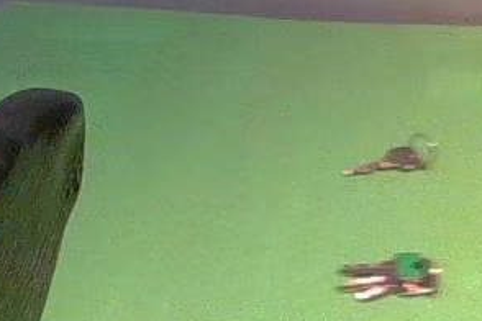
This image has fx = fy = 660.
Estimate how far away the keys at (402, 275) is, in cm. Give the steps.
True size ~ 5.5 cm
Opposite edges: (344, 280), (442, 272)
Size in the image = sqrt((442 - 344)**2 + (280 - 272)**2) = 98 px
Depth = focal length * true size / size in the image = 660 * 5.5 / 98 = 37.0 cm
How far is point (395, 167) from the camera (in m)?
0.449
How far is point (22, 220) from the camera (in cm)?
7.6
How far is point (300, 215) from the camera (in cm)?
41.8
